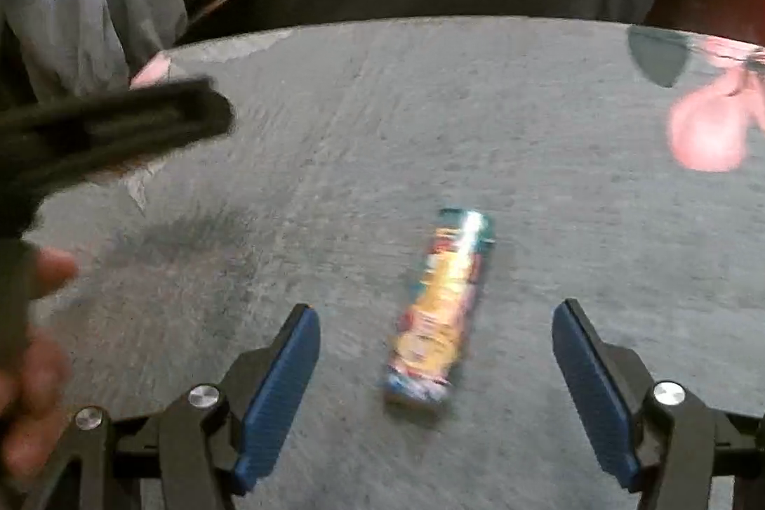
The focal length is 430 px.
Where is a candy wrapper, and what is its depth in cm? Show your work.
Pixel: (441, 305)
Opposite edges: (412, 300), (470, 317)
Apparent span = √((470 − 412)² + (317 − 300)²) = 60 px
Physical span ≈ 2.1 cm
Depth = focal length × physical span ÷ apparent span = 430 × 2.1 ÷ 60 = 15.1 cm
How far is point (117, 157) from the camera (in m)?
0.092
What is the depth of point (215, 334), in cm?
15.8
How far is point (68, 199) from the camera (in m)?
0.235
